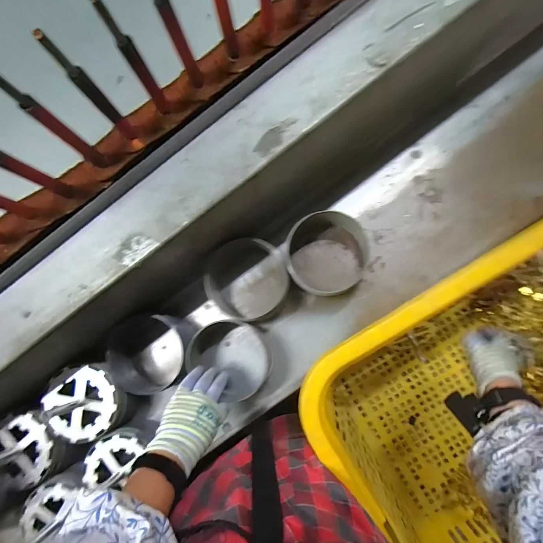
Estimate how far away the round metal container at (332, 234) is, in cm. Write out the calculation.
Edge pixels: (326, 210), (326, 297)
Actual size ≈ 14.8 cm
Apparent size = 297 - 210 = 87 px
Focal length ≈ 300 px
Depth = focal length × actual size / apparent size = 300 × 14.8 / 87 = 51.0 cm
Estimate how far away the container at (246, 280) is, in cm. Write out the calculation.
Edge pixels: (203, 280), (290, 280)
Actual size ≈ 15.6 cm
Apparent size = 290 - 203 = 87 px
Depth = focal length × actual size / apparent size = 300 × 15.6 / 87 = 53.8 cm
